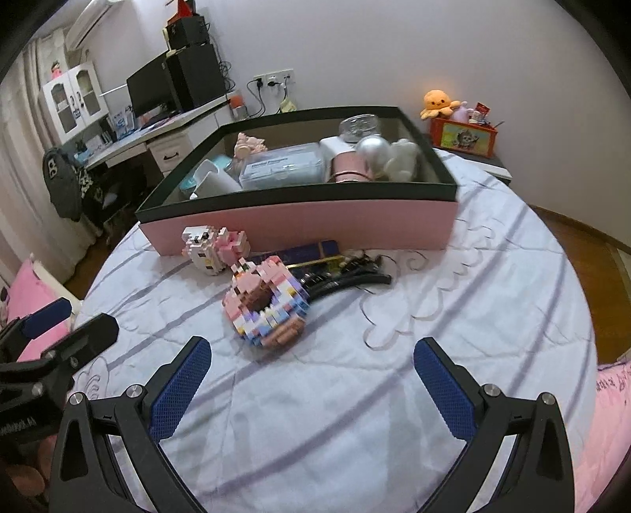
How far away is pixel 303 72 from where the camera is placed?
0.99m

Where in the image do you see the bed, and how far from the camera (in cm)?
[316, 414], 11.7 cm

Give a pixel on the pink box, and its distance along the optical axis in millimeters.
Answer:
[300,225], 178 millimeters

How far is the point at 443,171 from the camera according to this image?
157mm

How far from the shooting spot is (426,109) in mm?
888

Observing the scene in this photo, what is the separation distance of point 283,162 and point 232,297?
15.5 cm

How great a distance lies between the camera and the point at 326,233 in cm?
18.1

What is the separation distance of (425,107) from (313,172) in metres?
1.21

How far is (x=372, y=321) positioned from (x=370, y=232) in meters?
0.07

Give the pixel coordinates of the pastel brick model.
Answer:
(266, 306)

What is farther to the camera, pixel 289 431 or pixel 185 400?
pixel 289 431

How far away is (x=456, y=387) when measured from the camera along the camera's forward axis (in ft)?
0.22

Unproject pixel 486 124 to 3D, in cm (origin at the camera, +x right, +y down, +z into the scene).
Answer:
(87.3, -72.6, 80.2)

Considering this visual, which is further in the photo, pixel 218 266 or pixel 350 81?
pixel 350 81

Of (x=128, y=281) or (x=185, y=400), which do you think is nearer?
(x=185, y=400)

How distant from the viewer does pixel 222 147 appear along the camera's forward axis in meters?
0.33

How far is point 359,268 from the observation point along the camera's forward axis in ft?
0.55

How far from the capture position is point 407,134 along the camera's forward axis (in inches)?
9.78

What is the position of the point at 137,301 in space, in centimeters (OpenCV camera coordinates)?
(-16.5, 2.9, 18.7)

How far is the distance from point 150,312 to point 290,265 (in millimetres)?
133
